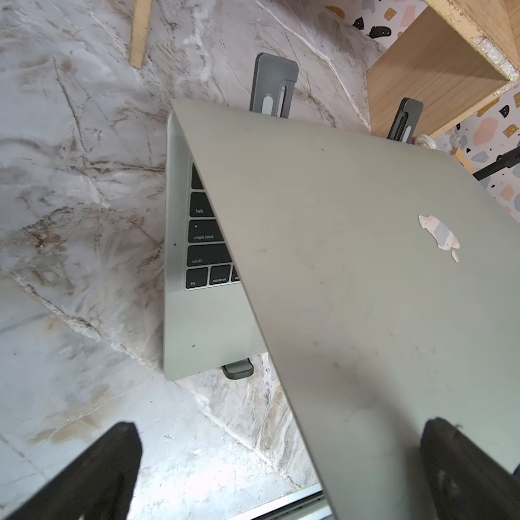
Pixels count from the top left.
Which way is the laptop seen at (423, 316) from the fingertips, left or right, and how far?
7.0 centimeters right
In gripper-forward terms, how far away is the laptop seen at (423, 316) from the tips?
5.9 centimeters
